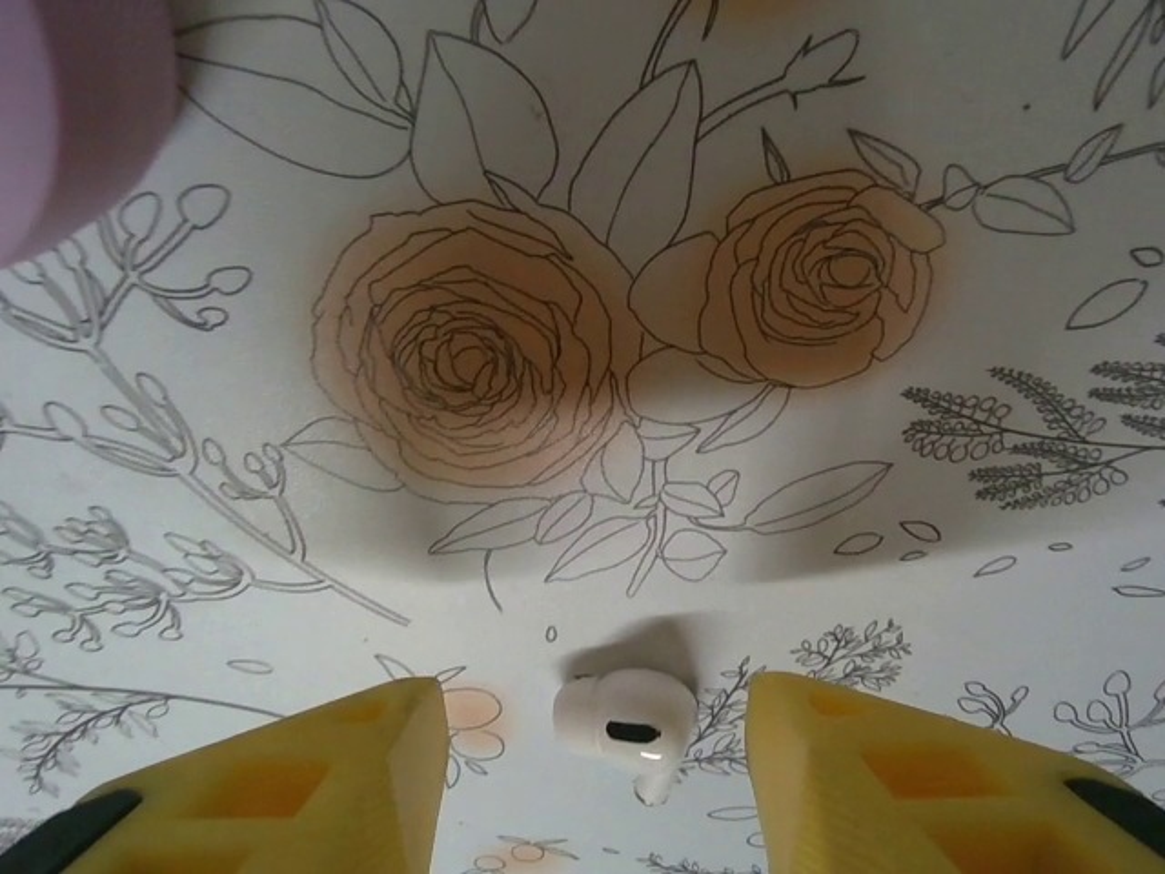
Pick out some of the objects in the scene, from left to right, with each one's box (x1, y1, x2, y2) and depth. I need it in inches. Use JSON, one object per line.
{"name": "pink plastic object", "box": [0, 0, 177, 266], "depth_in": 2.1}
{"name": "white wireless earbud", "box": [553, 668, 697, 807], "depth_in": 4.2}

